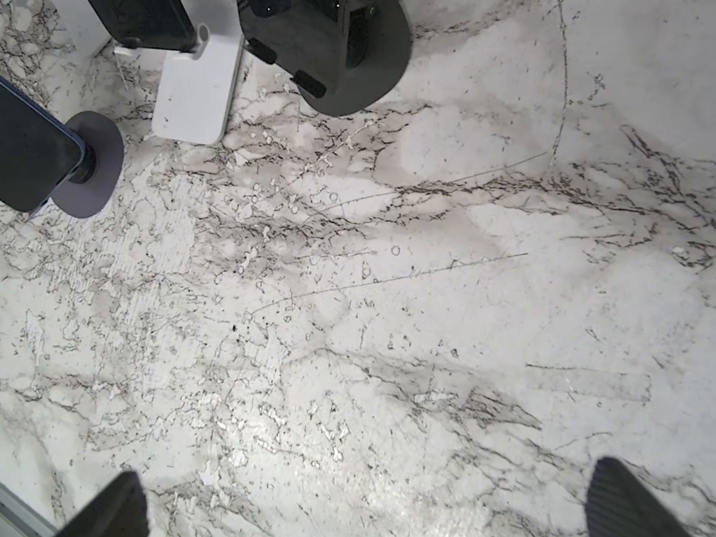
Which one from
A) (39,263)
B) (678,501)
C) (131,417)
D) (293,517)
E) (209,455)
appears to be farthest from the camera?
(39,263)

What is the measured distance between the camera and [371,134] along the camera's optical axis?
0.973ft

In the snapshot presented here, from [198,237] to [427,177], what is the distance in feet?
0.56

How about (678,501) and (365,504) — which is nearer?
(678,501)

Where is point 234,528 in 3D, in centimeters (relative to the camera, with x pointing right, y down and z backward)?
(-8.3, 15.9, -31.8)

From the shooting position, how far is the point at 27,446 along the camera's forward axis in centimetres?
38.3

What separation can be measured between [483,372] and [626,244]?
0.10m

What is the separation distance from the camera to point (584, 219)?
0.26 metres

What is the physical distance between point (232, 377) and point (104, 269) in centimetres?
14.1

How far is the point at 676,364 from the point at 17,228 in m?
0.49

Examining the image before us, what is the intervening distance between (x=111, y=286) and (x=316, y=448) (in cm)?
20.0

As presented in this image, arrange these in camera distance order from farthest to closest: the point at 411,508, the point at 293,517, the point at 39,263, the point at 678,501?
the point at 39,263 → the point at 293,517 → the point at 411,508 → the point at 678,501

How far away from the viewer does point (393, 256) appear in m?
0.29

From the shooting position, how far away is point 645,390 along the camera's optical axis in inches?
9.64

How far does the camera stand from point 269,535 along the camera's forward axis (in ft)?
1.01

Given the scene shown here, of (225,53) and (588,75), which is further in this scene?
(225,53)

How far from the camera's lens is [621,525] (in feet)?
0.29

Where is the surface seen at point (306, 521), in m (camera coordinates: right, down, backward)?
(-0.034, 0.146, -0.302)

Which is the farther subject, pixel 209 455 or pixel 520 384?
pixel 209 455

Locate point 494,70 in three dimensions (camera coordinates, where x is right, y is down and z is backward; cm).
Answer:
(7.9, -11.0, -27.3)

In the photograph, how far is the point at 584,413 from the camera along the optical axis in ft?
0.83

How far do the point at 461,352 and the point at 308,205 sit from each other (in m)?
0.13

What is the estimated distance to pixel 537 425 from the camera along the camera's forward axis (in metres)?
0.26
